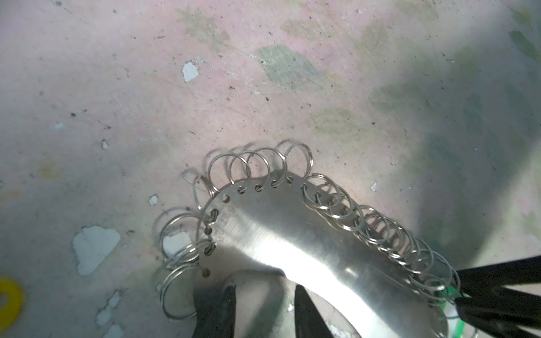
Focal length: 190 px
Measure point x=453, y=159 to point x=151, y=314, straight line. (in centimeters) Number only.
22.7
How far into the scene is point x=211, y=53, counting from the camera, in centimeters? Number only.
11.8
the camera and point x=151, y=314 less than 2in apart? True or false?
False
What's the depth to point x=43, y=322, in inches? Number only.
3.1
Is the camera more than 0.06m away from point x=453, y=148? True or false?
True
